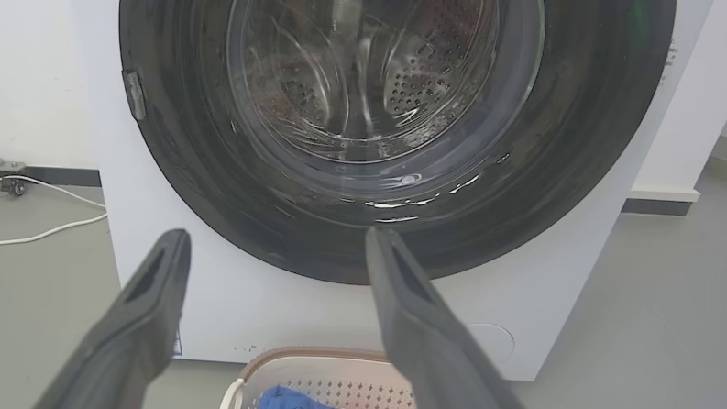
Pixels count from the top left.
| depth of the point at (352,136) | 546 mm. |
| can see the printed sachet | False. |
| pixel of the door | (180,82) |
